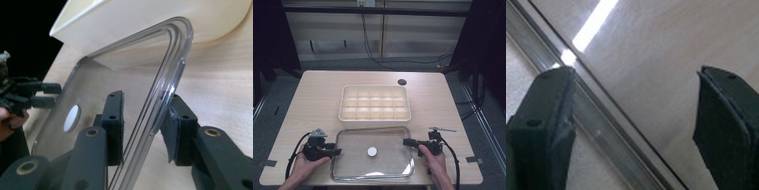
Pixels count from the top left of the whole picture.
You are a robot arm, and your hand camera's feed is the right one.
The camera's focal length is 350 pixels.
[INFO] depth excess of the spot at (553, 10) over the spot at (758, 137): 5.5 cm
[INFO] the spot at (644, 104) vs the spot at (701, 148) closest: the spot at (701, 148)
[INFO] direct distance the spot at (584, 103)–the spot at (701, 148): 4.1 cm
[INFO] the spot at (594, 99)–the spot at (604, 36) distance: 2.5 cm
